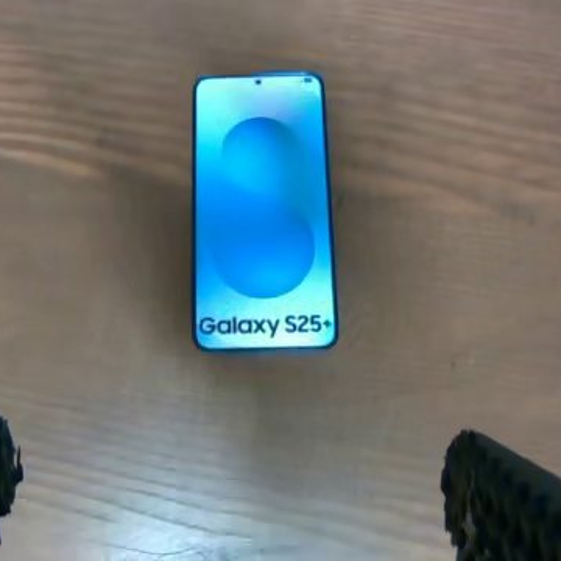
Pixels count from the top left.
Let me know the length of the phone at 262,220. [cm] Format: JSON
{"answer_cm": 15.3}
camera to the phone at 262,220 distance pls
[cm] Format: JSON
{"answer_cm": 27.0}
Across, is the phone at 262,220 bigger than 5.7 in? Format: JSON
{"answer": false}
